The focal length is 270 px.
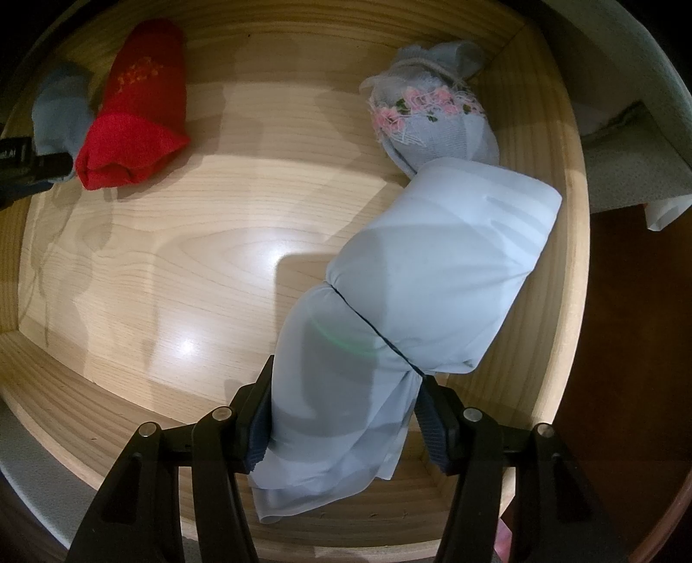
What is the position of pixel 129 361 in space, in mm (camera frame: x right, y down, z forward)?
(-133, 41, 120)

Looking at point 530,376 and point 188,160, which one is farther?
point 188,160

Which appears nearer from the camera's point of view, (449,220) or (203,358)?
(449,220)

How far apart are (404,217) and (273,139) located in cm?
9.3

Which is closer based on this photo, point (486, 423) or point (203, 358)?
point (486, 423)

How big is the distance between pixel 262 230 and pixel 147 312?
82mm

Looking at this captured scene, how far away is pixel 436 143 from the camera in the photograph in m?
0.088

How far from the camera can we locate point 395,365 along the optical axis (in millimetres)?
76

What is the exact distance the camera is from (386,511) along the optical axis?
0.104 metres

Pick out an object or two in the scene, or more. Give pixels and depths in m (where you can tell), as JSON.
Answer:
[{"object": "open pale wooden drawer", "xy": [130, 412], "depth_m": 0.115}, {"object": "red roll", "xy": [139, 113]}, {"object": "dull blue roll", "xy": [59, 113]}, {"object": "rolled light blue underwear", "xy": [433, 269], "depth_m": 0.070}]

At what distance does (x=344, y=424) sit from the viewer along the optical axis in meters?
0.076

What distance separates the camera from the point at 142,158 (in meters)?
0.084

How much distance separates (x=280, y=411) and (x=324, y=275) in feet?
0.225

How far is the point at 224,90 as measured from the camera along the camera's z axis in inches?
4.48

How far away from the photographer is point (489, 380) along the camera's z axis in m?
0.101

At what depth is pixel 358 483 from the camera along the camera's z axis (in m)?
0.086

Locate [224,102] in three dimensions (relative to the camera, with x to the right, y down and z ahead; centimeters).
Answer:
(-7.1, -11.3, 11.5)

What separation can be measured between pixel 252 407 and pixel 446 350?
0.061 metres
